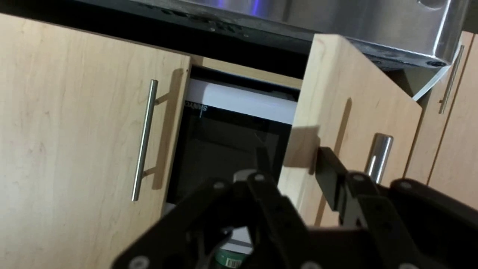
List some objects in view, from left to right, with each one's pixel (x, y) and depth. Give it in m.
- wooden cabinet door: [73, 102], 0.460 m
- black white microwave: [227, 120], 0.498 m
- stainless steel appliance: [393, 34], 0.369 m
- wooden cabinet door: [437, 107], 0.482 m

